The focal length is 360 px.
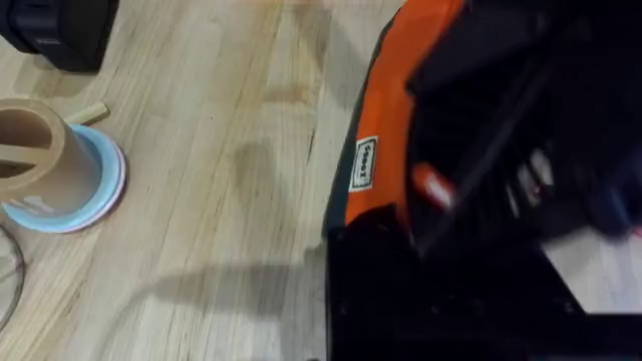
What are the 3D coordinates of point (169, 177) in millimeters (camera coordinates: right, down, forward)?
(-113, -5, 276)

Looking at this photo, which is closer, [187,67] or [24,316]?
[24,316]

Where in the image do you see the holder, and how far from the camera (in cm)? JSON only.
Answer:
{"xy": [50, 164], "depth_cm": 20.8}

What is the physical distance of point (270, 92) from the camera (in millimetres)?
305

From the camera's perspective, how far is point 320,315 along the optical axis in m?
0.249

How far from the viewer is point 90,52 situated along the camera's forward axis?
291 millimetres

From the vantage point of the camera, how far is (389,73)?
0.704 feet

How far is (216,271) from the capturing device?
0.255 metres

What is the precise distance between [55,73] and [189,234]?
0.594 ft

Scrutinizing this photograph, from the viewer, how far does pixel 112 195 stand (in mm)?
257

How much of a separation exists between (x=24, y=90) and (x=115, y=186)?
0.126 meters

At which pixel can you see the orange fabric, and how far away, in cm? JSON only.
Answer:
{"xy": [386, 130], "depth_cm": 20.2}

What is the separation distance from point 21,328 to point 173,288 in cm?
9.7

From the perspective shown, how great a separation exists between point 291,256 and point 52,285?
0.531 ft

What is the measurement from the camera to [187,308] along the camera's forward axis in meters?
0.246

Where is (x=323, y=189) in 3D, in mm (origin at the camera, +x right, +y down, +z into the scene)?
(4, 4, 279)

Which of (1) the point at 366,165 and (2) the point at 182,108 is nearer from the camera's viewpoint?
(1) the point at 366,165

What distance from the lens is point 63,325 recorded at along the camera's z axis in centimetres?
23.9
